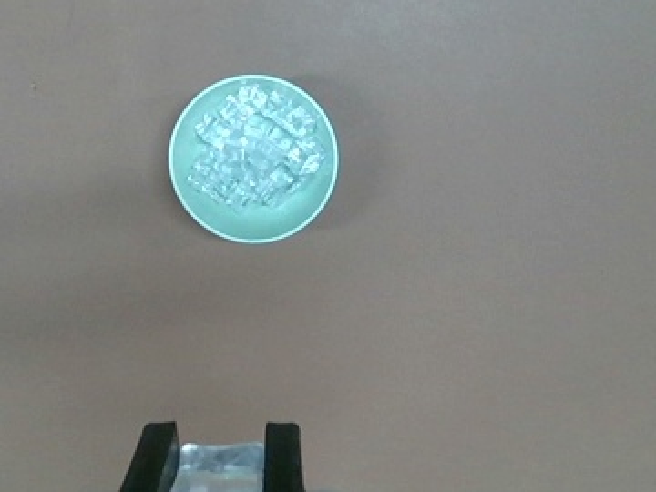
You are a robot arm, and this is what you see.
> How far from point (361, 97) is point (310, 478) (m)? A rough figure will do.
0.36 meters.
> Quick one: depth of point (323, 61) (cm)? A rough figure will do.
59 centimeters.
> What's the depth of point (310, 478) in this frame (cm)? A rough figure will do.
69 centimeters.
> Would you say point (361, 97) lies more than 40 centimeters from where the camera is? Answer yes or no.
Yes.
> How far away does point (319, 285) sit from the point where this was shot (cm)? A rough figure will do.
64 centimeters.
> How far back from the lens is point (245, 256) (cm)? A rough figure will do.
63 centimeters.
